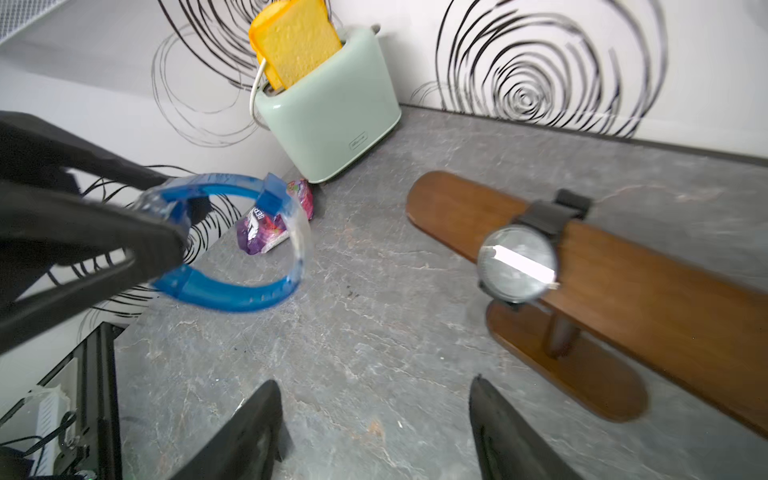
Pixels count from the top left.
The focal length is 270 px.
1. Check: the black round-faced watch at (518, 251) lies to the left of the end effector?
Nope.
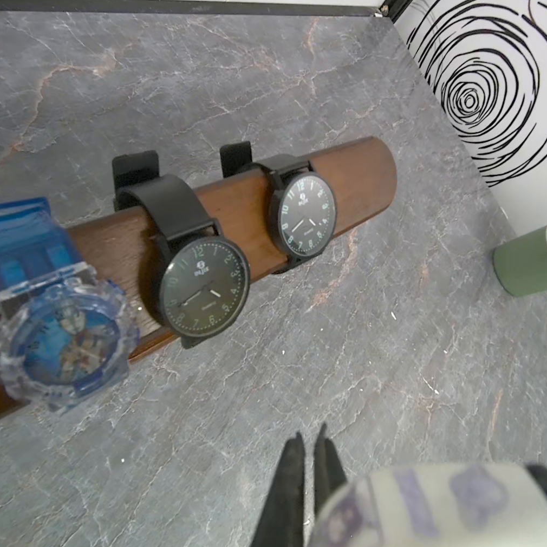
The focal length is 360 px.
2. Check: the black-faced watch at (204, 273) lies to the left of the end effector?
Yep.
